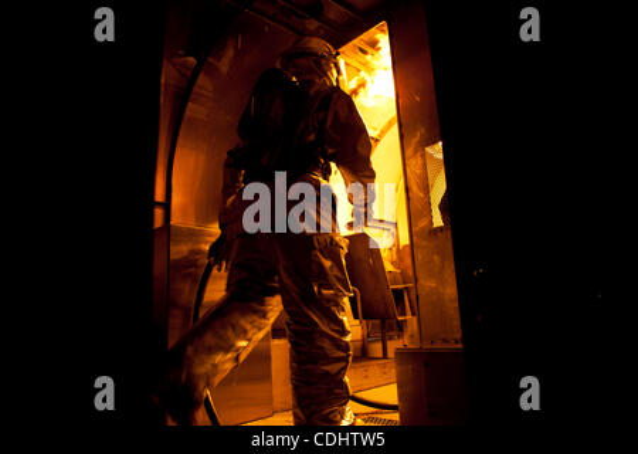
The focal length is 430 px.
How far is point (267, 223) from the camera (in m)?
2.027
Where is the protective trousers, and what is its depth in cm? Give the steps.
Pixel: (255, 317)
Endpoints: (186, 417), (343, 239)
Span in the image = √((343 − 186)² + (417 − 239)²) = 237 px
Real span ≈ 106.1 cm
Depth = focal length × real span ÷ span in the image = 430 × 106.1 ÷ 237 = 192.5 cm
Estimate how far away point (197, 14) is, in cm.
272.0
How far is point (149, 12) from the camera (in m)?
1.563
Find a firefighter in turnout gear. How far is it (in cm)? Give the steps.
Pixel: (285, 258)
Endpoints: (192, 423), (316, 37)
Span in the image = √((316 − 192)² + (423 − 37)²) = 405 px
Real span ≈ 188.3 cm
Depth = focal length × real span ÷ span in the image = 430 × 188.3 ÷ 405 = 199.9 cm
